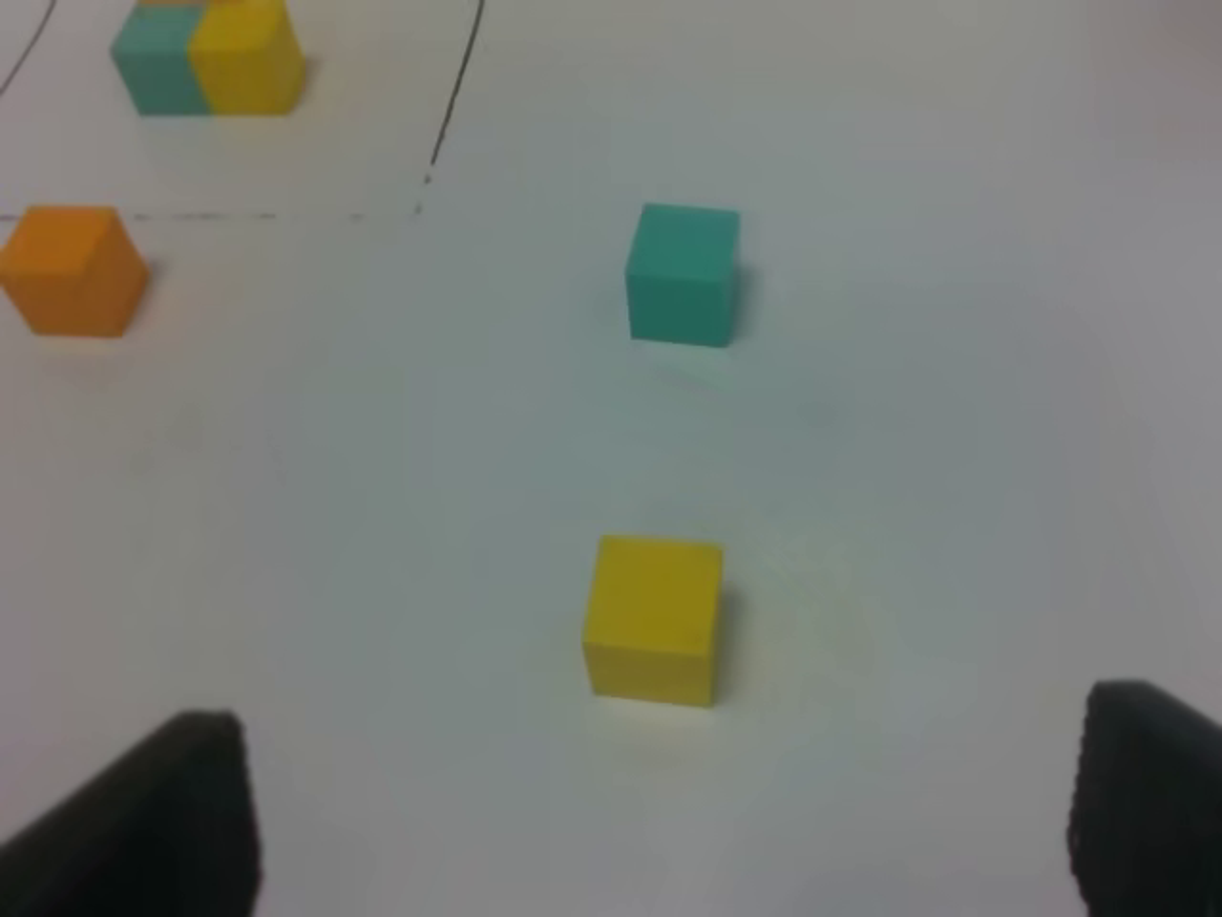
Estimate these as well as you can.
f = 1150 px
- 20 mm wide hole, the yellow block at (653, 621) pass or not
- Nope
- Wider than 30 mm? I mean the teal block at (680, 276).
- Yep
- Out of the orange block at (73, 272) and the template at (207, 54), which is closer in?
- The orange block
